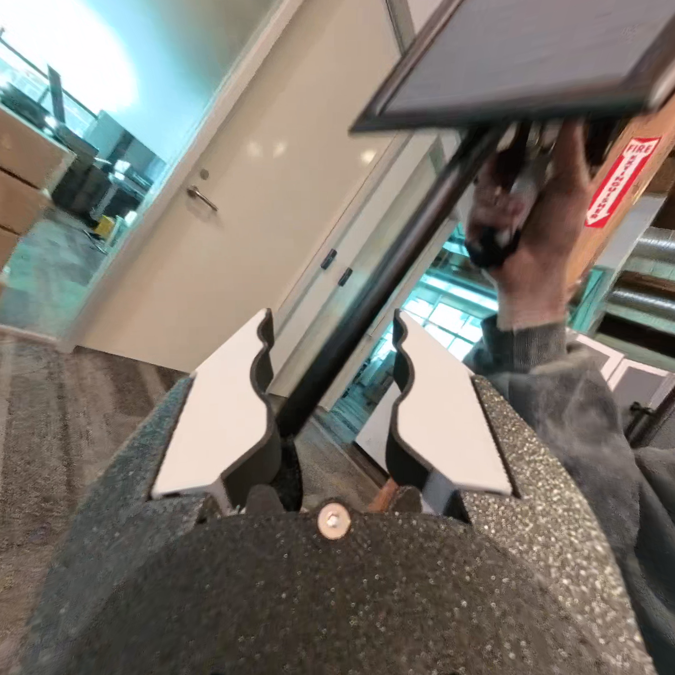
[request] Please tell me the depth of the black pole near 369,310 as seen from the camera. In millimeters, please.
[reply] About 220 mm.
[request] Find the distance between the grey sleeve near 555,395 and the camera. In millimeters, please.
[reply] About 270 mm.
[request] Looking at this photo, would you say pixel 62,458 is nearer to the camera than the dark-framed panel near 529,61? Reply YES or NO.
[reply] NO.
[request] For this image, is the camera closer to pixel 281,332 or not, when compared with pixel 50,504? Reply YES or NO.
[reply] NO.
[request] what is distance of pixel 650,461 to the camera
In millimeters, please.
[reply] About 283 mm.
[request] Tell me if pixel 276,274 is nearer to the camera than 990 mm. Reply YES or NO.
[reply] NO.
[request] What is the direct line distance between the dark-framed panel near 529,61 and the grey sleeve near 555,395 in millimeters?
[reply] About 327 mm.
